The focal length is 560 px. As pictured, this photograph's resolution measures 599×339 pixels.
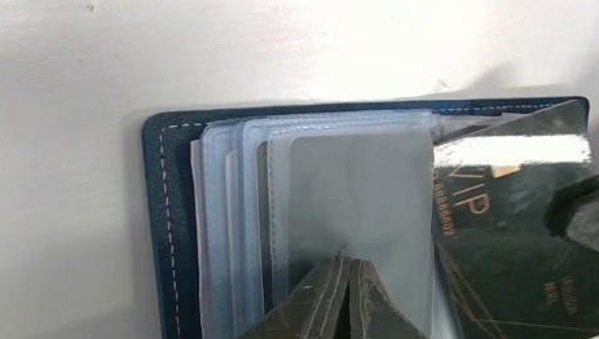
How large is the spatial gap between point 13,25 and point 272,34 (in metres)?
0.056

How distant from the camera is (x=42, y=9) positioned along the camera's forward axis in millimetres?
120

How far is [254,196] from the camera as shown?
0.459 feet

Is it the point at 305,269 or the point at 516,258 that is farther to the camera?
the point at 516,258

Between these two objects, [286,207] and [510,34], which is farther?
[510,34]

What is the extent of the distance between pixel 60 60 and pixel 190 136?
0.101 ft

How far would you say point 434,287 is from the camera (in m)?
0.168

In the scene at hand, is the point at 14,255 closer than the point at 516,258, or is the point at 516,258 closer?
the point at 14,255

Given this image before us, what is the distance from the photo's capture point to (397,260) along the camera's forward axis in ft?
0.525

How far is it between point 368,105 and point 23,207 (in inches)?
3.57

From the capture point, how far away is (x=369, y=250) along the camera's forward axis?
15.5cm

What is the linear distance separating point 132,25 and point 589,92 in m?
0.176

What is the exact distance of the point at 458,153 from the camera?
6.50 inches

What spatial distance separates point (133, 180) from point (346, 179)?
2.06 inches

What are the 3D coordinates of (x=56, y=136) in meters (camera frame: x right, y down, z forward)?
(-0.050, -0.007, 0.125)

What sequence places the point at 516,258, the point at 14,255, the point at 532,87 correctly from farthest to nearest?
the point at 532,87, the point at 516,258, the point at 14,255

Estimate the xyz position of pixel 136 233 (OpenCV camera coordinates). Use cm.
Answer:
(-3.8, 1.5, 13.6)

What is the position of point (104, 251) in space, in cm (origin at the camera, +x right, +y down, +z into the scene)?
(-4.4, 1.9, 13.3)

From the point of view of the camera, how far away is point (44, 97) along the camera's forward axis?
0.402ft

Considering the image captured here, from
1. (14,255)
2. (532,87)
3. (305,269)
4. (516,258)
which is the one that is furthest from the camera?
(532,87)

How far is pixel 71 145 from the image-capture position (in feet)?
0.415

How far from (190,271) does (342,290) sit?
0.142 feet

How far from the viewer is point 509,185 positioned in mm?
171
